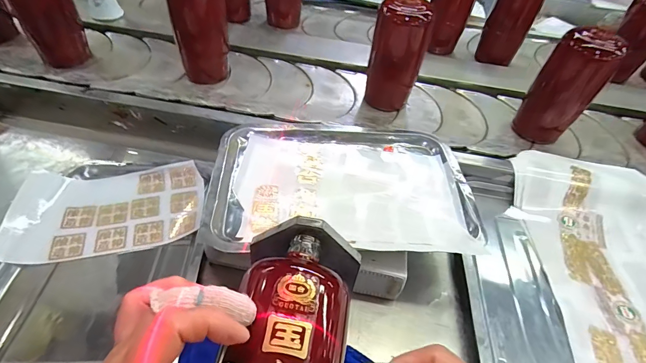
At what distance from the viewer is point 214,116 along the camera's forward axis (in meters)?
0.515

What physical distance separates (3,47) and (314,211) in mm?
639

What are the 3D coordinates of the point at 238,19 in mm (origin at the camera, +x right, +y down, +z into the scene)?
(-183, -354, 752)

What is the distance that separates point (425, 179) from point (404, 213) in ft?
0.226

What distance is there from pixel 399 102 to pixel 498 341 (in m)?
0.381

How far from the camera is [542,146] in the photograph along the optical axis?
0.567 meters

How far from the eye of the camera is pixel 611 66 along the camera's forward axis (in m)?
0.470

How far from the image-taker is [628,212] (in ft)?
1.563

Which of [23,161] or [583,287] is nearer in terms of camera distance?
[583,287]

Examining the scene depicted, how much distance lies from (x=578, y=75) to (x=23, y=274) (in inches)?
28.44

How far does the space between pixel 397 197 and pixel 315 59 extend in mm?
381

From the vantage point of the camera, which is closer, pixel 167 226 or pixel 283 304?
pixel 283 304

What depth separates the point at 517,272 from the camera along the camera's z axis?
0.413 meters

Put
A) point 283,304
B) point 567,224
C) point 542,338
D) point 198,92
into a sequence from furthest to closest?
point 198,92
point 567,224
point 542,338
point 283,304

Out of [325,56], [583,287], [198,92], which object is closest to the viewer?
[583,287]

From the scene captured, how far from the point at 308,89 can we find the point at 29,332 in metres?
0.485

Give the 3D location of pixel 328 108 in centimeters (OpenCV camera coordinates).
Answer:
(0.9, -12.1, 57.3)

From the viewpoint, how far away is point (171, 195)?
1.467ft

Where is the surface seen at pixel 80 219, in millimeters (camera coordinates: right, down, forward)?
(-287, 45, 408)

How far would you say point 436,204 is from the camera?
40.7cm

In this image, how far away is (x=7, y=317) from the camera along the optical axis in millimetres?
323

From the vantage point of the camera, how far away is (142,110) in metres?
0.520

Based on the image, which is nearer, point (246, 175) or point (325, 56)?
point (246, 175)
